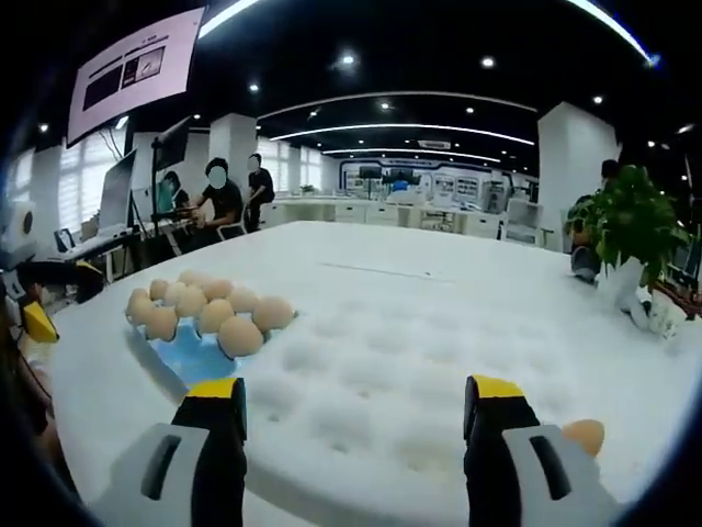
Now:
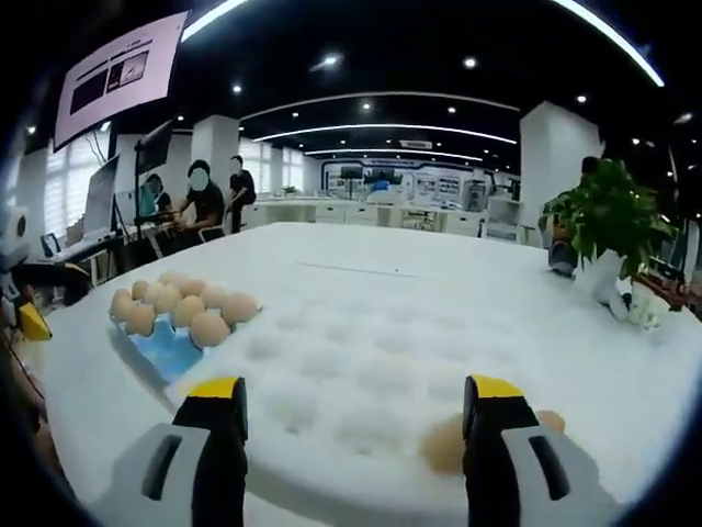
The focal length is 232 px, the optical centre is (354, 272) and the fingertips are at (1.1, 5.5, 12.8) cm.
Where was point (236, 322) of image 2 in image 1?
[270, 328]
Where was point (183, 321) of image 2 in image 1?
[211, 326]
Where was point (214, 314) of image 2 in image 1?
[245, 319]
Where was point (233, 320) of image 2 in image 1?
[266, 326]
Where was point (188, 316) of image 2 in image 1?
[216, 322]
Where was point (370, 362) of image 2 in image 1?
[414, 372]
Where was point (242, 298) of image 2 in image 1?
[275, 301]
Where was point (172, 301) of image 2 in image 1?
[196, 304]
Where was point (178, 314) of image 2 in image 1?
[204, 319]
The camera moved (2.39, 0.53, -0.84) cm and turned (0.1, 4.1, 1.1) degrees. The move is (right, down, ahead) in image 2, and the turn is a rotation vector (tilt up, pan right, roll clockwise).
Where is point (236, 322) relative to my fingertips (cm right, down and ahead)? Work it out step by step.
Same point in image 1: (270, 328)
Lens distortion: too large to triangulate
Depth ≈ 21.3 cm
Right of the camera ≈ -12.2 cm
Down from the camera ≈ 5.2 cm
Offset = (right, down, depth) - fingertips = (-12.2, 5.2, 21.3) - (1.1, 5.5, 12.8) = (-13.3, -0.3, 8.5) cm
Between the fingers? no
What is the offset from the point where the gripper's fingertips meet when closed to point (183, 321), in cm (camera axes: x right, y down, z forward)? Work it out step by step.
Same point in image 1: (211, 326)
Lens distortion: too large to triangulate
Depth ≈ 18.9 cm
Right of the camera ≈ -17.8 cm
Down from the camera ≈ 5.1 cm
Offset = (right, down, depth) - fingertips = (-17.8, 5.1, 18.9) - (1.1, 5.5, 12.8) = (-18.9, -0.4, 6.1) cm
Between the fingers? no
